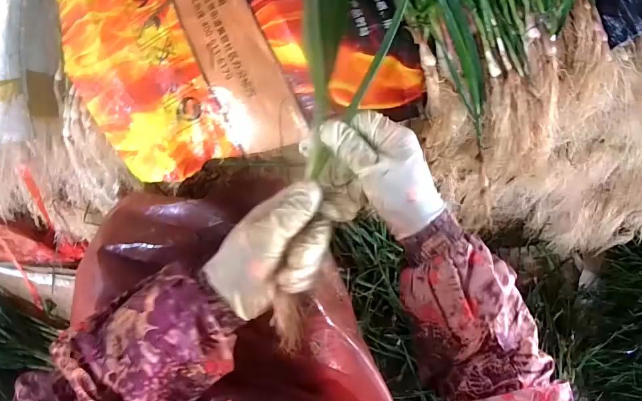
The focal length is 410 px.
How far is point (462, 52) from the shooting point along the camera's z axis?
0.363m

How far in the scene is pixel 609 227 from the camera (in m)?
0.782

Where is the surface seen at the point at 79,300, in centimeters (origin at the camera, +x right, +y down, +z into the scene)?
(-27.0, 11.7, 39.4)

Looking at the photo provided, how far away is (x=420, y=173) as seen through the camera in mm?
328

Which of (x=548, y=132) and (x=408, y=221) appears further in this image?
(x=548, y=132)

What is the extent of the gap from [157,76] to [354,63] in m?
0.195

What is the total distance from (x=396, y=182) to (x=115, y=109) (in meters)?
0.297

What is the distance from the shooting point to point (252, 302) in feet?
1.030

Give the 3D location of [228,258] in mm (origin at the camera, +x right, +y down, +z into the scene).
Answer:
(-70, 45, 306)

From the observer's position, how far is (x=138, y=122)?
0.388m

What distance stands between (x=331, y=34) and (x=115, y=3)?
0.792 feet

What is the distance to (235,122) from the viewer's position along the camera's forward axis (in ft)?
1.239

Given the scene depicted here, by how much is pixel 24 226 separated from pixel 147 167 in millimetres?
540

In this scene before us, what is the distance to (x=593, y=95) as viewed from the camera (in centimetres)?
39.1

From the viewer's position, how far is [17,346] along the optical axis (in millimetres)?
631

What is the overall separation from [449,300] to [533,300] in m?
0.655

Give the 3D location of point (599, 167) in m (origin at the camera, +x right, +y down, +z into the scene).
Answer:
(0.502, -0.052, 0.606)

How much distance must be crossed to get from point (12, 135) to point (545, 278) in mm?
1108

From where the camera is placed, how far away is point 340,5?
34.4 cm

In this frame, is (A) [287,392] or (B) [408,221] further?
(A) [287,392]
